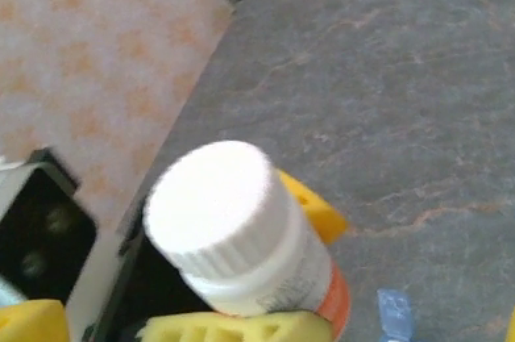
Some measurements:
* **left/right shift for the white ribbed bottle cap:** left 21 millimeters
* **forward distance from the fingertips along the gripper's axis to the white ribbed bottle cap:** 54 millimeters
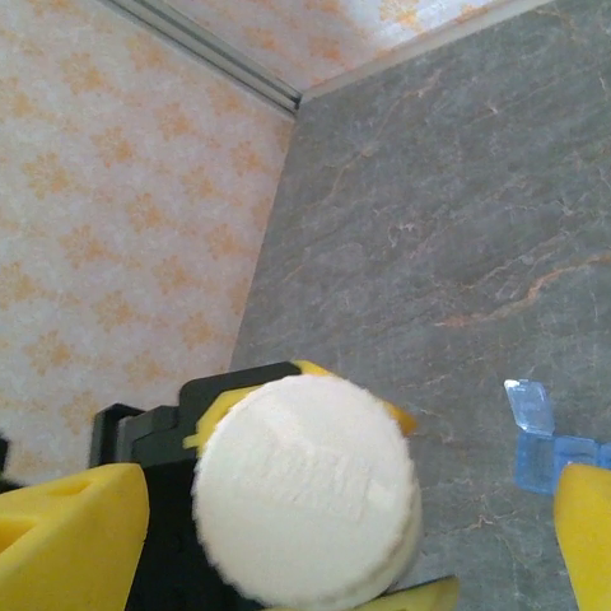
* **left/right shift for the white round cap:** left 8 millimeters
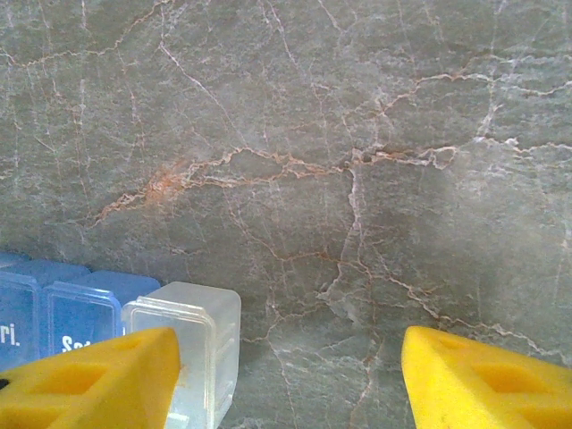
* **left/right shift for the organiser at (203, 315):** left 23 millimeters
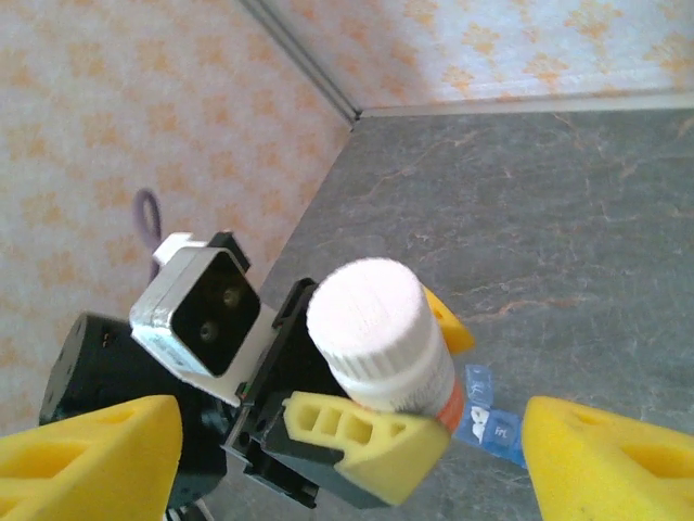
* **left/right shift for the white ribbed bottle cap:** right 6 millimeters
